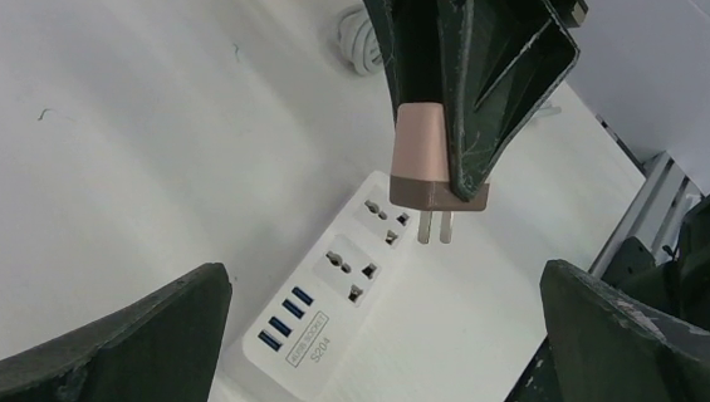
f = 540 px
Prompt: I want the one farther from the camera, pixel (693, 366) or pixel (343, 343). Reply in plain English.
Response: As for pixel (693, 366) and pixel (343, 343), the farther away is pixel (343, 343).

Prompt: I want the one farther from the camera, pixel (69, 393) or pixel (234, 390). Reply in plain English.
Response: As for pixel (69, 393) and pixel (234, 390), the farther away is pixel (234, 390).

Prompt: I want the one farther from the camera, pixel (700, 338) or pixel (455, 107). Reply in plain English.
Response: As for pixel (700, 338) and pixel (455, 107), the farther away is pixel (455, 107).

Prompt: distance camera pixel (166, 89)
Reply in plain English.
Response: The distance between the lens and pixel (166, 89) is 350 millimeters.

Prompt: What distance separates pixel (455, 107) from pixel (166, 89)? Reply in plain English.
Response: The real-world distance between pixel (455, 107) and pixel (166, 89) is approximately 212 millimeters.

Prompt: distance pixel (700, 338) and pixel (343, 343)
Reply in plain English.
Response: Pixel (700, 338) and pixel (343, 343) are 218 millimeters apart.

